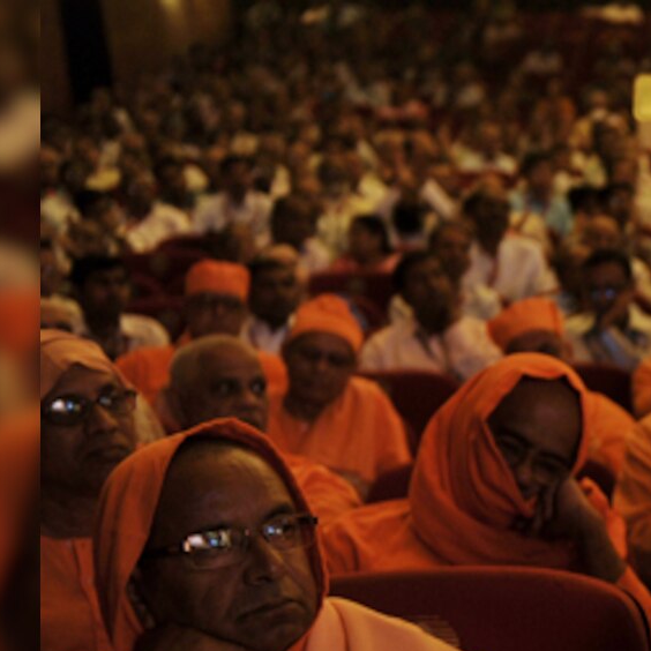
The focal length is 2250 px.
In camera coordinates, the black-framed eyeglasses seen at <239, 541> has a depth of 1.9 m.
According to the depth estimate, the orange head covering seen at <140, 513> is 1.8 m from the camera.
